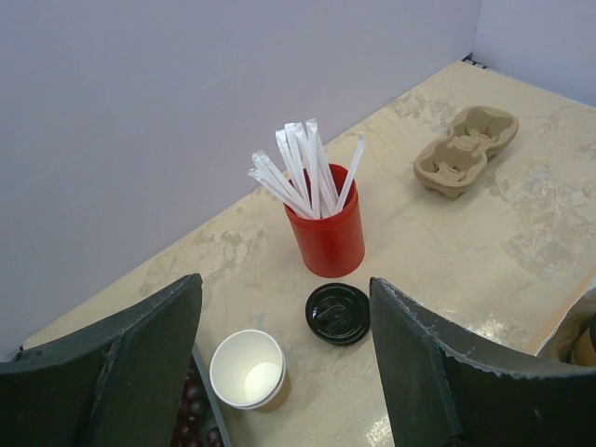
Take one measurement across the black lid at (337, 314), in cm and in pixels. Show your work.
Physical size ≈ 8.7 cm
Opposite edges: (337, 283), (337, 344)
Size in the image = 344 − 283 = 61 px
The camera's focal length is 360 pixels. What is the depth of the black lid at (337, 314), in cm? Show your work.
Distance = focal length × physical size ÷ size in the image = 360 × 8.7 ÷ 61 = 51.3 cm
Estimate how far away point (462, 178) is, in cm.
62.2
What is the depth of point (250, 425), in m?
0.476
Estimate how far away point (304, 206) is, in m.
0.516
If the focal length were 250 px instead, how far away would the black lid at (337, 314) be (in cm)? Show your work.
Distance = focal length × physical size ÷ size in the image = 250 × 8.7 ÷ 61 = 35.7 cm
